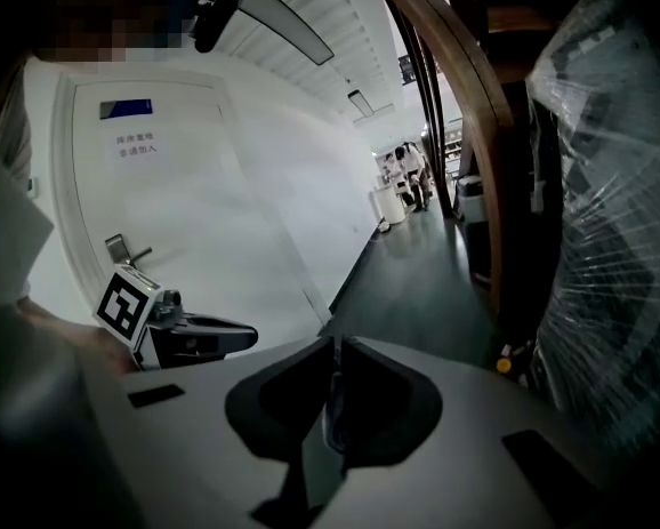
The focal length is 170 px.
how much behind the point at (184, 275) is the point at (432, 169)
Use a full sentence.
Subtracting the depth of the point at (184, 275) from that of the point at (432, 169) gives 134.2 centimetres.
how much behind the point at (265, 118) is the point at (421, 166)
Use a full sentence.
Subtracting the depth of the point at (265, 118) from that of the point at (421, 166) gives 159.3 centimetres.
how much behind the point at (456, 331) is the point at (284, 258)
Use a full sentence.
Subtracting the depth of the point at (456, 331) from that of the point at (284, 258) gives 36.3 centimetres.
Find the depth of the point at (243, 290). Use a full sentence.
In camera coordinates, the point at (243, 290) has a depth of 88.0 centimetres.
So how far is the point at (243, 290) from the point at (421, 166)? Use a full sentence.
The point at (243, 290) and the point at (421, 166) sit about 352.3 centimetres from each other.
